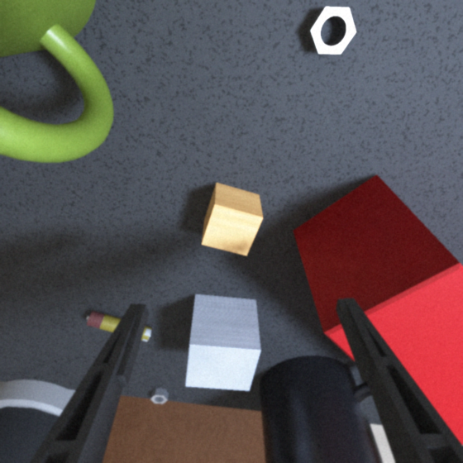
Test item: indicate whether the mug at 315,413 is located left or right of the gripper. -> Right.
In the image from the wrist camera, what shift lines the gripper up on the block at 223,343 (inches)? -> 0.3 inches left, 2.8 inches down.
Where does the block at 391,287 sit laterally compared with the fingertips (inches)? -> 2.3 inches right.
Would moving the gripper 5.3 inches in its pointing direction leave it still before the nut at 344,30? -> No.
